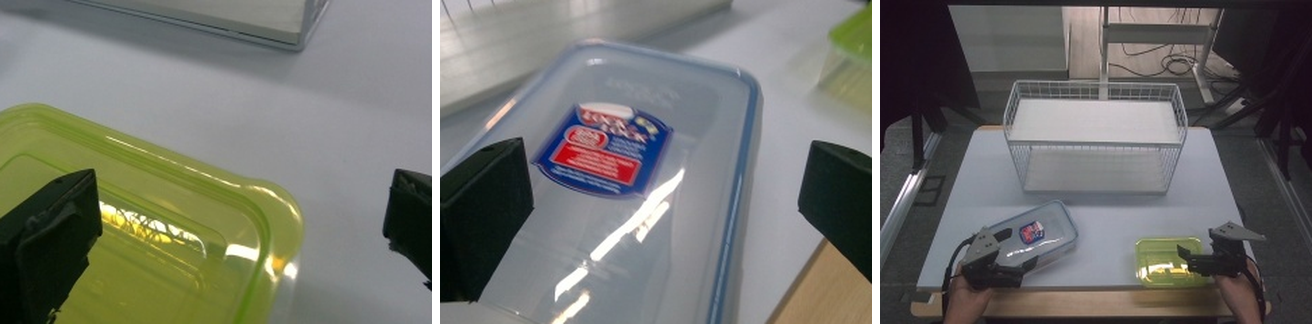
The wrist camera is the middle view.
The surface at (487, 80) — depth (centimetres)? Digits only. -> 24.7
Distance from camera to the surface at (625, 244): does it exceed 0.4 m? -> no
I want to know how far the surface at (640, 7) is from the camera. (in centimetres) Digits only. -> 36.6
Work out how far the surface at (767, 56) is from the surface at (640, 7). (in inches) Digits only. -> 6.4
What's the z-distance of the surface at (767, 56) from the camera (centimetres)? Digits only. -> 34.3
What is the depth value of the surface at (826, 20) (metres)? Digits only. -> 0.424
